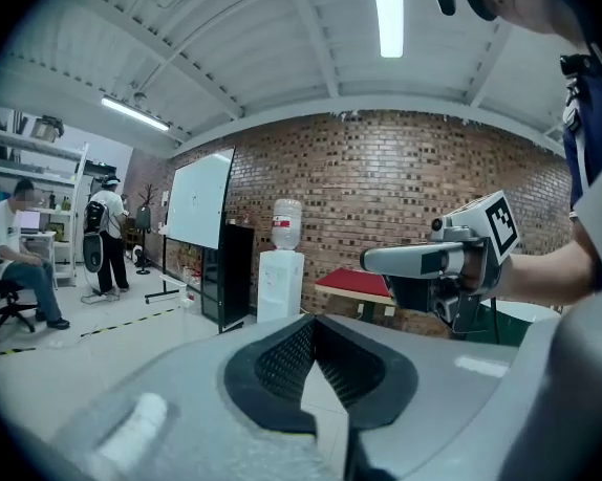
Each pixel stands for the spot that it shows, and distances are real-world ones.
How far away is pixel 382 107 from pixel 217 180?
1803mm

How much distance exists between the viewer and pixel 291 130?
5.355 ft

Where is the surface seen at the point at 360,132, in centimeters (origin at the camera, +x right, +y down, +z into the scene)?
(58.5, -109.5, 135.2)

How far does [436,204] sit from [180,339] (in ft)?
8.34

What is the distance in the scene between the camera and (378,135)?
1289 mm

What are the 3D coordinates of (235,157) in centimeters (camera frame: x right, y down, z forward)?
(-89.5, -111.6, 193.1)

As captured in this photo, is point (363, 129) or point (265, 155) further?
point (265, 155)

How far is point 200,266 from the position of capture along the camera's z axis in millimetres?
1548

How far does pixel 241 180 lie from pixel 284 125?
0.86 metres

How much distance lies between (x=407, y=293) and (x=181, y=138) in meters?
3.98

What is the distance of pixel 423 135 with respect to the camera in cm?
112.3

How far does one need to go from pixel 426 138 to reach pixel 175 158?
416.2 centimetres

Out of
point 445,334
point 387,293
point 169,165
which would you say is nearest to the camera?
point 387,293

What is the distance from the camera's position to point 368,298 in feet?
2.35

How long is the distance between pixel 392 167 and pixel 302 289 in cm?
147.5

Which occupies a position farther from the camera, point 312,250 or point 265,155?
point 265,155

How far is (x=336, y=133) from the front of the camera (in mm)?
1443

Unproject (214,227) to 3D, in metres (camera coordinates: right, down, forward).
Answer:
(-0.702, -0.101, 1.206)

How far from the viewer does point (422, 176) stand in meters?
1.15

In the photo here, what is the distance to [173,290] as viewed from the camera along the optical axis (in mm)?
1791

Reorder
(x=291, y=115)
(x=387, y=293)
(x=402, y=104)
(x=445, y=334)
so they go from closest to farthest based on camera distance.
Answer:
(x=387, y=293) → (x=445, y=334) → (x=402, y=104) → (x=291, y=115)

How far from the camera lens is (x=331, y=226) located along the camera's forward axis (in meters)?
1.46

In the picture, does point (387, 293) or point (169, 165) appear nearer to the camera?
point (387, 293)
